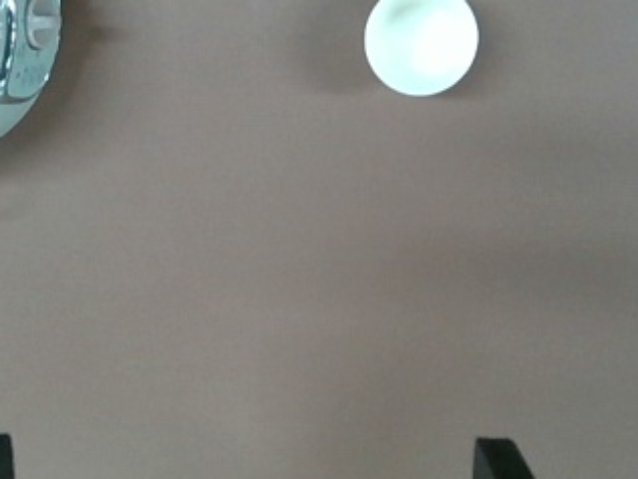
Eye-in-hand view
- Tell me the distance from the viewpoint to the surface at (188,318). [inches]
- 26.9 inches
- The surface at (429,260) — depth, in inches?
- 26.0 inches
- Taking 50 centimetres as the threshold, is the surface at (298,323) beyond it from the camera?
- yep
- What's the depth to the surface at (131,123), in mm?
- 637 millimetres
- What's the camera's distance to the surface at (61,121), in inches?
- 25.1 inches
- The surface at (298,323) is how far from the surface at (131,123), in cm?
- 22.1 centimetres
